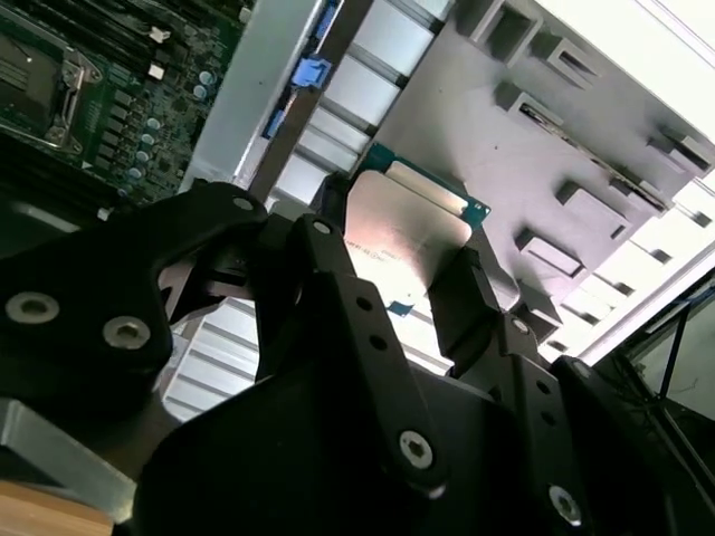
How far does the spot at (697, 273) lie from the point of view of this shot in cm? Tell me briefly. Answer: The depth is 37.2 cm.
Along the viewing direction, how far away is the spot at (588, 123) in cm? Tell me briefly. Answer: It's 30.5 cm away.
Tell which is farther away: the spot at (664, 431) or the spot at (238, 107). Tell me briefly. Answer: The spot at (664, 431) is deeper.
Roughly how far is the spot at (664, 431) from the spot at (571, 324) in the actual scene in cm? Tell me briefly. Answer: It's about 103.8 cm.
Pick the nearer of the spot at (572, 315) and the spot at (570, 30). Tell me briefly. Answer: Pretty sure it's the spot at (570, 30).
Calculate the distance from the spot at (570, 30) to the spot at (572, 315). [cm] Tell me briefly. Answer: It comes to 23.9 cm.
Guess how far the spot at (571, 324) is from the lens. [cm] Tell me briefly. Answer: That's 40.5 cm.
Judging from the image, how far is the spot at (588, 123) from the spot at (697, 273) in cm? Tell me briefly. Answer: Estimated: 18.0 cm.
